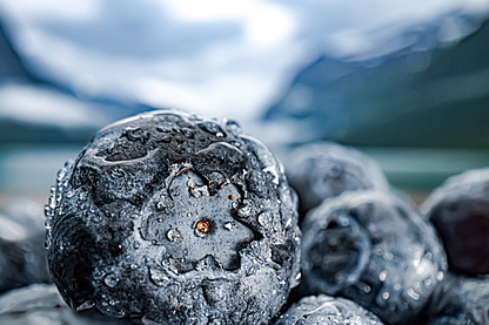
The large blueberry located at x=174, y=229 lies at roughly 1.4 inches from the camera.
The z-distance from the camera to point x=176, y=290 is 1.4 inches.
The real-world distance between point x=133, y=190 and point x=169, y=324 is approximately 0.3 inches.
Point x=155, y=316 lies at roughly 1.4 inches from the camera.
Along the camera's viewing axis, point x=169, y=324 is 1.4 inches out.
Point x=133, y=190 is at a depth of 1.4 inches.
